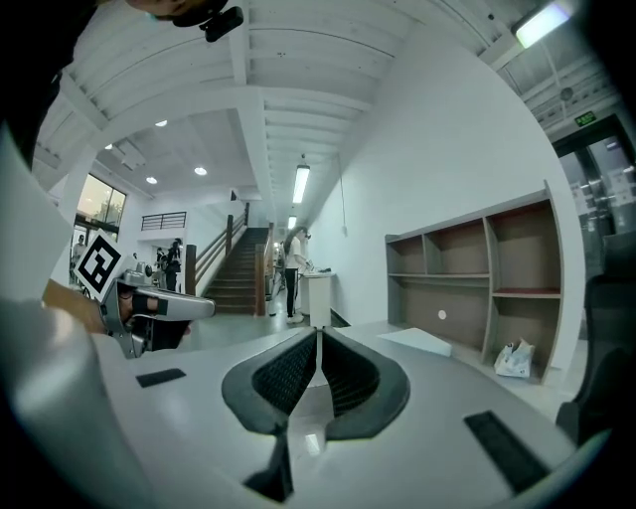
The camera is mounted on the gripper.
Of the two, point x=356, y=263 and point x=385, y=148, which is closest to the camera? Answer in JSON.
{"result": "point x=385, y=148"}
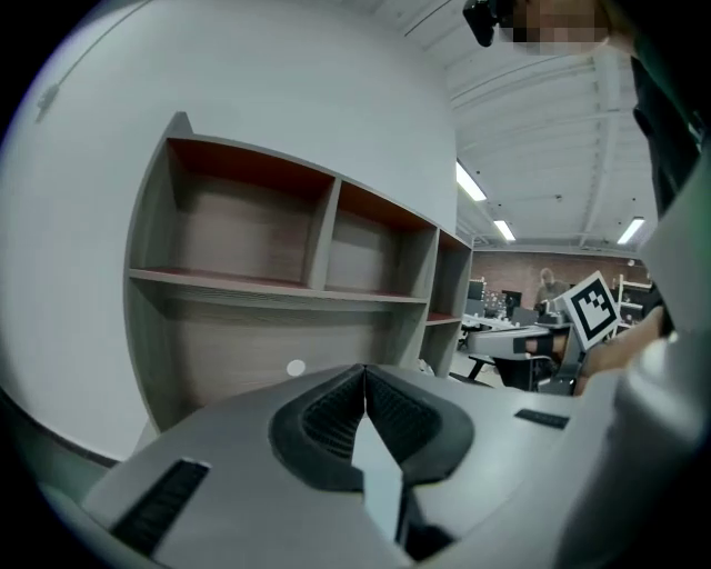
Of the two, point x=317, y=285 and point x=350, y=218, which is closest to the camera? Answer in JSON.
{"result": "point x=317, y=285"}
